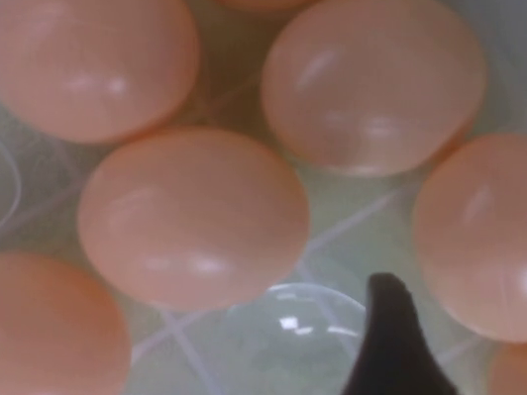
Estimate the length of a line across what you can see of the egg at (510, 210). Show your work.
True size ≈ 5.3 cm
Edge pixels: (510, 134), (510, 342)
Size in pixels = 342 − 134 = 208 px
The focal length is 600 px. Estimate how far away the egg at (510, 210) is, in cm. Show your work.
Distance from the camera = focal length × true size ÷ size in pixels = 600 × 5.3 ÷ 208 = 15.3 cm
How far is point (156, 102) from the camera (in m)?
0.142
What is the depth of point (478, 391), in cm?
18.1
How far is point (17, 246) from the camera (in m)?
0.174
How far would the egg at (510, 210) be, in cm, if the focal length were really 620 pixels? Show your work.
Distance from the camera = focal length × true size ÷ size in pixels = 620 × 5.3 ÷ 208 = 15.8 cm
